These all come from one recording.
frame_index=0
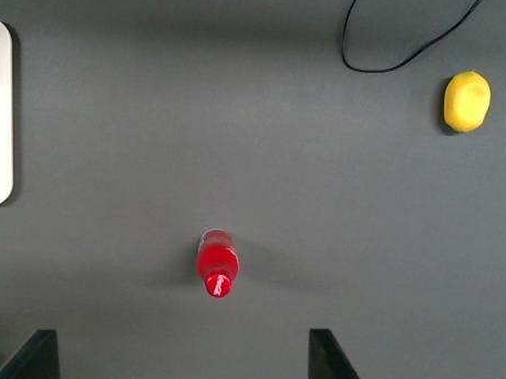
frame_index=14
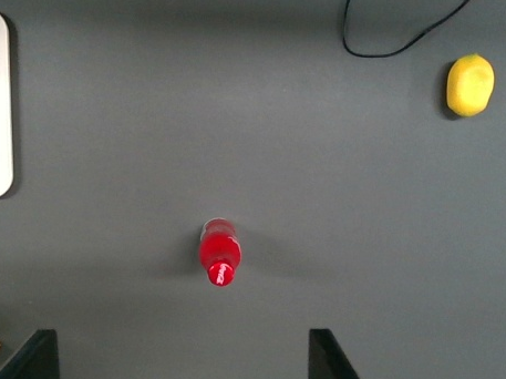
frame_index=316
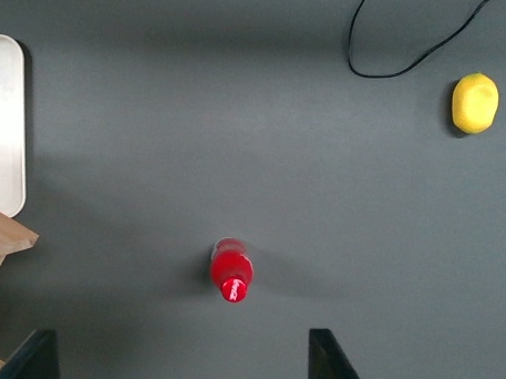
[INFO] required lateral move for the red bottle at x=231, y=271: right
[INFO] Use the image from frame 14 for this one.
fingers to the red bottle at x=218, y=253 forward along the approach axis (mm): 315
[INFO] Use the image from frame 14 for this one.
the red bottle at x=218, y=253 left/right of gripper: right
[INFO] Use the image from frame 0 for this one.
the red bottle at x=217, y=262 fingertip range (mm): 334
